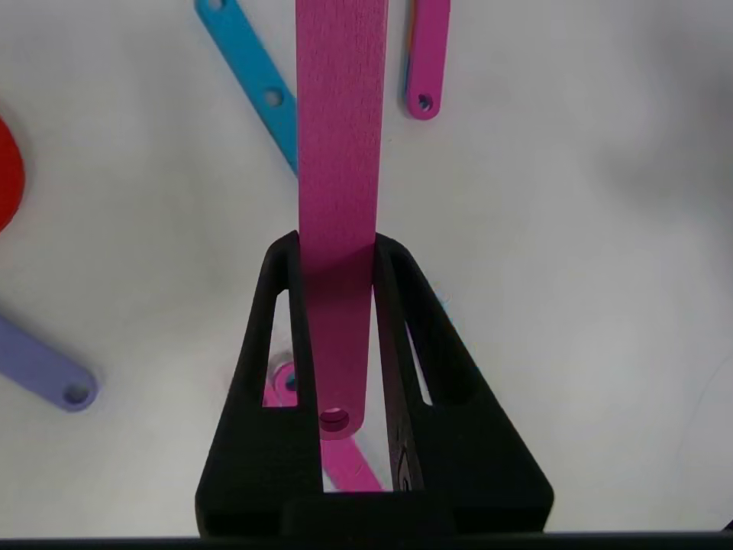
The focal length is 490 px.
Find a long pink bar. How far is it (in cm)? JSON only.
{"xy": [341, 25], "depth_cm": 9.8}
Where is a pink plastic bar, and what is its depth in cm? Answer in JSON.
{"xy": [430, 25], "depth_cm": 26.5}
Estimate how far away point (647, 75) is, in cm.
33.4
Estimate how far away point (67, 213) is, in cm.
21.3
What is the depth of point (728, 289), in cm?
36.2
